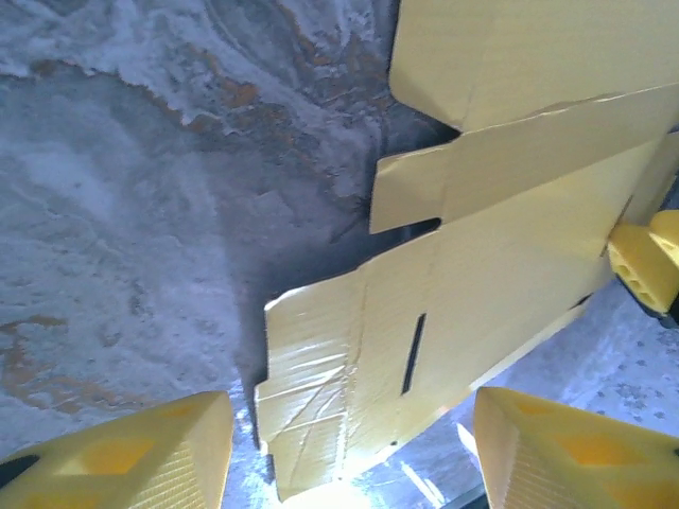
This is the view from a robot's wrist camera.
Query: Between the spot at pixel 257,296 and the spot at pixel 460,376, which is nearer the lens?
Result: spot at pixel 257,296
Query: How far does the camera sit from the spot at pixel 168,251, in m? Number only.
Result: 0.095
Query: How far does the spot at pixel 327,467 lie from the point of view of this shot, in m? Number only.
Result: 0.204
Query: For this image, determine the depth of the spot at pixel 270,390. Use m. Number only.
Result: 0.144
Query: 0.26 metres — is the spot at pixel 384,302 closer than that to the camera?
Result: yes
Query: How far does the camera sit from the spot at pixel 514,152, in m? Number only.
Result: 0.158
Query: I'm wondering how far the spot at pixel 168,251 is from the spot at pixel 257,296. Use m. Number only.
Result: 0.031
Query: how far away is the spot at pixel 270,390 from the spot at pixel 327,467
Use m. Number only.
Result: 0.085
